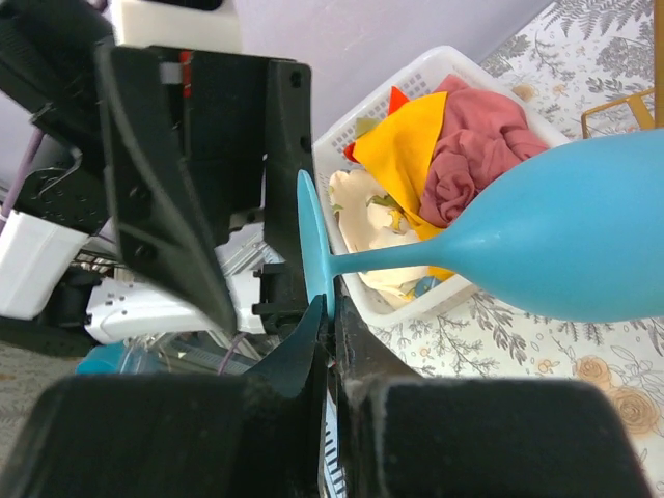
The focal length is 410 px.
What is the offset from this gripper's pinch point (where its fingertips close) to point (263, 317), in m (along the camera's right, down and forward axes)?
(-0.080, 0.053, 0.304)

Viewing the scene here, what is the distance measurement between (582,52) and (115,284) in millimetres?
671

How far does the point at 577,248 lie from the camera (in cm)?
14.3

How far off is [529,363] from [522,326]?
40 millimetres

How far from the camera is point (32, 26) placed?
19.3cm

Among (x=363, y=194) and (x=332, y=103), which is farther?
(x=332, y=103)

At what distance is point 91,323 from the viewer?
441 mm

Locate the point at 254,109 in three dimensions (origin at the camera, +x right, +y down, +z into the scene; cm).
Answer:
(-4.2, -7.4, 20.8)

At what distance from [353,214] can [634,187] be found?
0.405m

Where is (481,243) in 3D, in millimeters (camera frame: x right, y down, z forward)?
(56, -4, 155)

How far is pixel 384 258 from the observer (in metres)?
0.160

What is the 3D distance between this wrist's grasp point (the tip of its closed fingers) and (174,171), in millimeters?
84

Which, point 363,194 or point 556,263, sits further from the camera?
point 363,194

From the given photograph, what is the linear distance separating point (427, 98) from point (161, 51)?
0.413 meters

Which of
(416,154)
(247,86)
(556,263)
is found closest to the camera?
(556,263)

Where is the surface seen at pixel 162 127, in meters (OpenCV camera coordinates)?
(-0.071, -0.052, 0.165)

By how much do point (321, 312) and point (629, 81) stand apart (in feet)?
1.837

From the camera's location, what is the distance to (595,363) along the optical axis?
37.8 centimetres

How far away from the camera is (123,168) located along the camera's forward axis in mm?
171

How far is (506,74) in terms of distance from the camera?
2.001 ft

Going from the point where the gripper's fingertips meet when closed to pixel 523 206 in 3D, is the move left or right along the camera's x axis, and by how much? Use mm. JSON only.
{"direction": "right", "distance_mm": 70}

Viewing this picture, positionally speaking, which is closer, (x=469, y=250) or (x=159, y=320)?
(x=469, y=250)

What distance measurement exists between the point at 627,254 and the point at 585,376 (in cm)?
29.7

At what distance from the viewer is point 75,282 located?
45.1 centimetres

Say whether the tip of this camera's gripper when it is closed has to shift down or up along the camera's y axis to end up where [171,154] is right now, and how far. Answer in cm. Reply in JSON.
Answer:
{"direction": "up", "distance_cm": 5.9}

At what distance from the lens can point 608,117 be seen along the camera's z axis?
0.482 meters

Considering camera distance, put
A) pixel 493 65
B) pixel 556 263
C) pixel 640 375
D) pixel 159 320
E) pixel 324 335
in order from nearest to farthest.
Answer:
pixel 324 335, pixel 556 263, pixel 640 375, pixel 159 320, pixel 493 65
